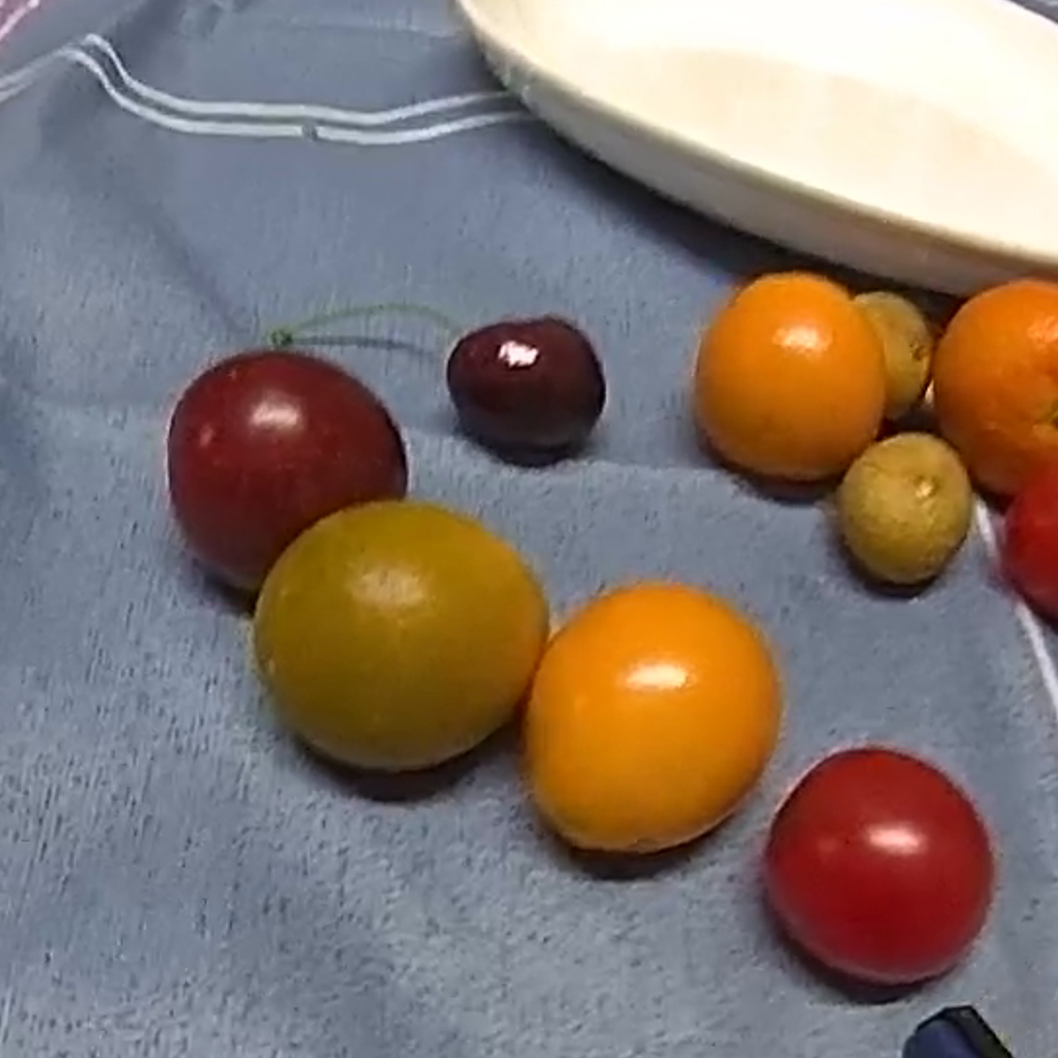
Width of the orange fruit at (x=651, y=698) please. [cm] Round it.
roughly 3 centimetres
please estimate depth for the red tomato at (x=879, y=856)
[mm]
roughly 143 millimetres
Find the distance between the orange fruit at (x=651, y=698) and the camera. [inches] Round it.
roughly 6 inches
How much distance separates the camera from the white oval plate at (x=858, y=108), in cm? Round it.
roughly 33 centimetres
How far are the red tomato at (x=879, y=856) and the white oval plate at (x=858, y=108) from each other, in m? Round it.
roughly 0.29 metres
